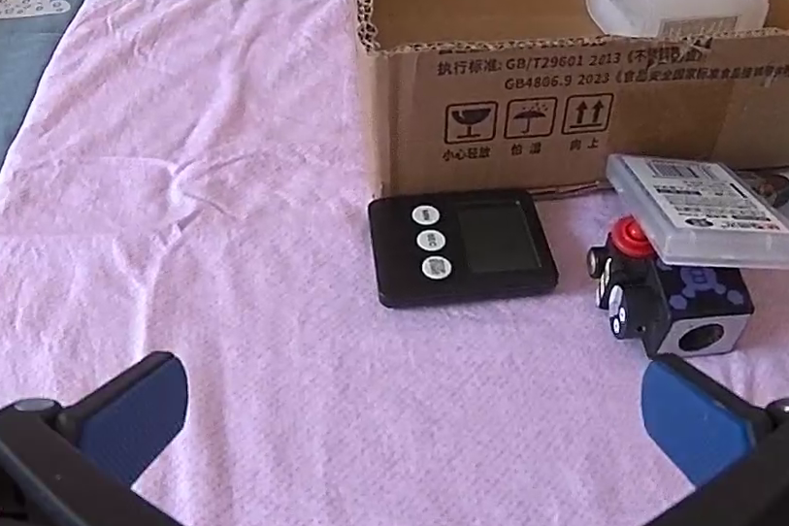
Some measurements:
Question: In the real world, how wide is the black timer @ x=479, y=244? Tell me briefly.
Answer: The black timer @ x=479, y=244: about 6.8 centimetres.

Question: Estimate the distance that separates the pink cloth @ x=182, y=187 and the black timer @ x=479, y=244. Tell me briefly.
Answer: They're about 13.3 centimetres apart.

